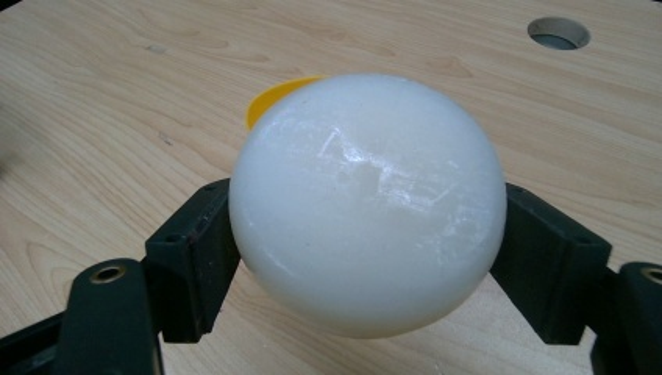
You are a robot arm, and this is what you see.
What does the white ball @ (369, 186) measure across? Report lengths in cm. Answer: 6.0
